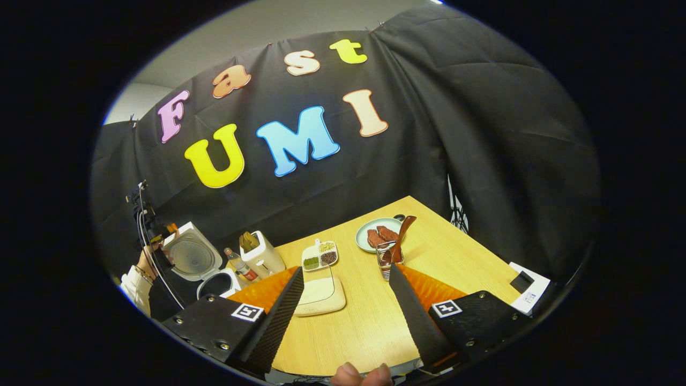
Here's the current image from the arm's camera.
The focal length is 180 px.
1. How far is pixel (402, 206) away from pixel (409, 232) (centimeters)?
21.2
2. How much distance separates the camera from pixel (436, 237) (centimeters)?
54.8
3. depth of pixel (206, 224)
I need it in centimeters.
71.7
4. 30 cm: is pixel (409, 232) farther than that from the camera? (Y/N)
Y
5. Is the distance from the camera to pixel (425, 107) greater than the distance to pixel (349, 275)? (Y/N)
Y
6. Tell me how far into the scene pixel (486, 195) sits, measured from the camera. I need it in centimeters.
60.5
7. What's the distance between pixel (486, 195) and pixel (436, 237) (centimeters)?
38.6
8. how about pixel (402, 206), is it farther than 200 cm from the camera
(Y/N)
N
